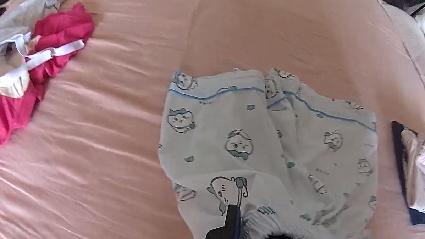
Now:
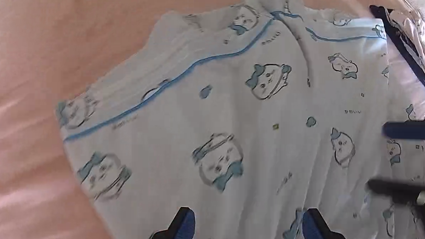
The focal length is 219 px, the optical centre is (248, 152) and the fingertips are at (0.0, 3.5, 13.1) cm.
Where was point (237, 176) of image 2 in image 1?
[243, 159]
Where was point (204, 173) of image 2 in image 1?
[227, 143]
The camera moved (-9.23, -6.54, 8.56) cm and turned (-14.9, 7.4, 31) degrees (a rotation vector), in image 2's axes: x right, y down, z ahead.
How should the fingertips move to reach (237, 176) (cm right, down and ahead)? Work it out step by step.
In image 1: (243, 159)
Lens distortion: small
Corrected for the turn = (243, 159) rotated by (14.9, -7.4, -31) degrees = (204, 113)
Shift in y = 113 − 176 = -63 px
Pixels from centre = 113 − 152 = -39 px
Depth = (focal length × move down − pixels from centre × move ahead) / shift = (219 × (-6.54) − (-39) × 8.56) / (-63) = (-1432.26 − (-333.84)) / (-63) = -1098.42 / (-63) = 17.4 cm
Right of the camera = (x − centre x) × depth / focal length = (237 − 248) × 17.4 / 219 = -0.9 cm
Down from the camera = (y − centre y) × depth / focal length = (176 − 152) × 17.4 / 219 = 1.9 cm
From the fingertips = (right, down, depth) − fingertips = (-0.9, 1.9, 17.4) − (0.0, 3.5, 13.1) = (-0.9, -1.6, 4.3) cm
Between the fingers? no
